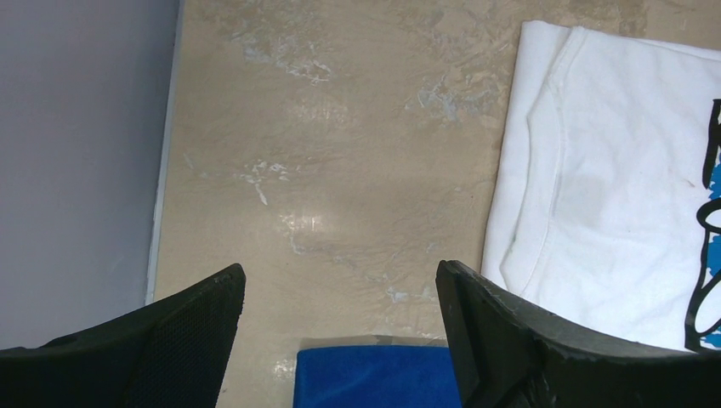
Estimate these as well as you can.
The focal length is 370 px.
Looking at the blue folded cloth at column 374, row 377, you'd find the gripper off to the left in this shot.
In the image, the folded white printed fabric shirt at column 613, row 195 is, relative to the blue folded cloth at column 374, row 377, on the right.
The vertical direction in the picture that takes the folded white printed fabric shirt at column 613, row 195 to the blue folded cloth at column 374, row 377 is down.
